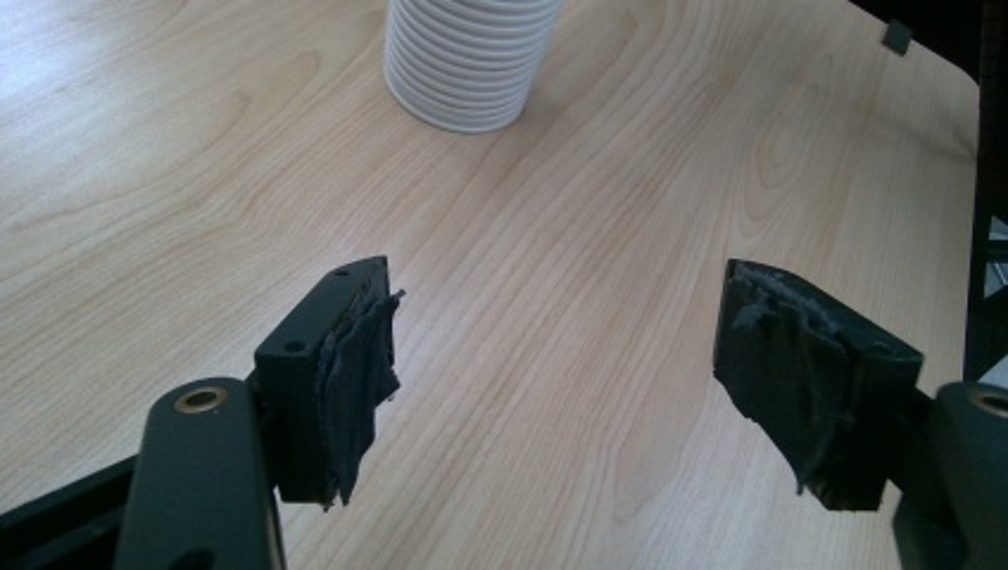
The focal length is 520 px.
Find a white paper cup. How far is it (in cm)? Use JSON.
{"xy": [467, 46], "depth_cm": 20.7}
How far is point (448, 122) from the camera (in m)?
0.240
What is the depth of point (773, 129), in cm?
31.2
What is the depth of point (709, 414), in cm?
20.6
